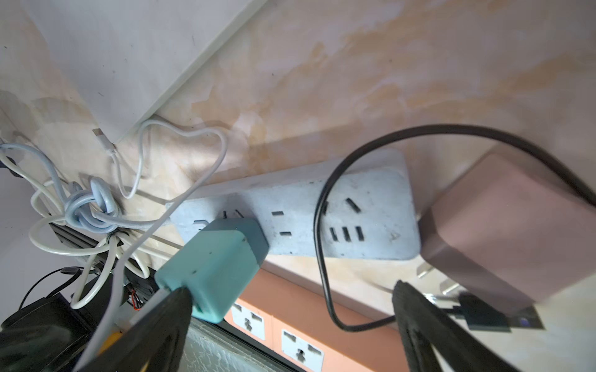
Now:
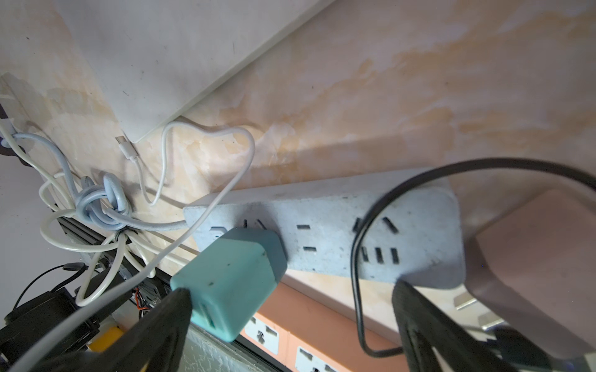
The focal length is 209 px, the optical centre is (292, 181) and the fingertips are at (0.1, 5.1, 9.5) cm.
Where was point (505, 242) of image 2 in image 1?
[451, 210]
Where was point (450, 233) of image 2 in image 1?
[404, 208]
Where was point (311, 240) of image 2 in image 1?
[286, 225]
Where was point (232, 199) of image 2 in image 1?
[211, 192]
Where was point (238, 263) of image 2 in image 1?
[220, 251]
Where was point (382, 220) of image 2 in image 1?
[345, 201]
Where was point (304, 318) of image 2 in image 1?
[287, 303]
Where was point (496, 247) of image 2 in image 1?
[447, 215]
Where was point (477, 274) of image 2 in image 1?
[430, 242]
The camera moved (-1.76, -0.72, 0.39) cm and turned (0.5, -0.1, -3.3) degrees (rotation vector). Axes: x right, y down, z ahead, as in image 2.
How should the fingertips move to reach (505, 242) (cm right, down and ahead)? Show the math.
Same point in image 1: (451, 210)
Lens distortion: small
With the camera's turn undone = (451, 210) rotated by (-0.5, 0.1, 3.3) degrees = (450, 221)
Shift in x = 450 - 505 = -55 px
Pixels from centre = 450 - 292 = 158 px
Depth = (focal length * move right - pixels from centre * move ahead) / shift = (209 * (-1.76) - 158 * 0.39) / (-55) = (-367.84 - 61.62) / (-55) = -429.46 / (-55) = 7.8 cm
Right of the camera ≈ 8.0 cm
Down from the camera ≈ 2.1 cm
Offset = (right, down, depth) - fingertips = (8.0, 2.1, 7.8) - (0.1, 5.1, 9.5) = (7.9, -3.0, -1.7) cm
If I closed now, would that point be between the fingertips? no
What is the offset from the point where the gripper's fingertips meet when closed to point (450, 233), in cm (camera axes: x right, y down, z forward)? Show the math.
Same point in image 1: (404, 208)
Lens distortion: small
With the camera's turn undone = (404, 208) rotated by (-0.5, 0.1, 3.3) degrees = (403, 216)
Shift in x = 403 - 450 = -47 px
Pixels from centre = 403 - 292 = 111 px
Depth = (focal length * move right - pixels from centre * move ahead) / shift = (209 * (-1.76) - 111 * 0.39) / (-47) = (-367.84 - 43.29) / (-47) = -411.13 / (-47) = 8.7 cm
Right of the camera ≈ 6.6 cm
Down from the camera ≈ 2.0 cm
Offset = (right, down, depth) - fingertips = (6.6, 2.0, 8.7) - (0.1, 5.1, 9.5) = (6.5, -3.1, -0.8) cm
If I closed now, would that point be between the fingertips? no
